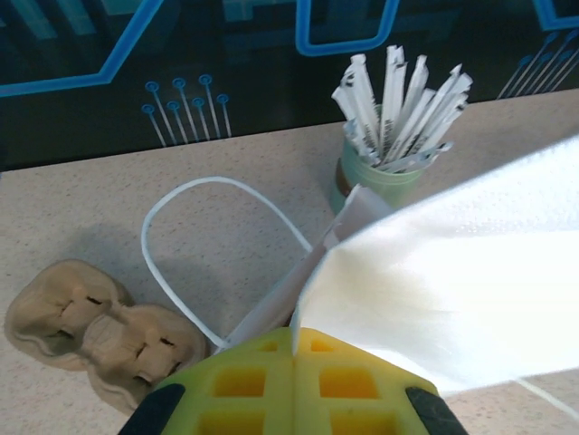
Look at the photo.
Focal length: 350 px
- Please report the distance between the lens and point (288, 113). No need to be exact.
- 0.58 meters, roughly.
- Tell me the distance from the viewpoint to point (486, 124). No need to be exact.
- Its depth is about 0.63 meters.
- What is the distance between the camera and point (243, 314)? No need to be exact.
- Its depth is about 0.47 meters.
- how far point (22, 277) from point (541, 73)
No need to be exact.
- Roughly 0.90 meters in a straight line.
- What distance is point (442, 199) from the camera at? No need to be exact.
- Depth: 0.09 meters.
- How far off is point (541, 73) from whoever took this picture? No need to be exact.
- Roughly 0.62 meters.
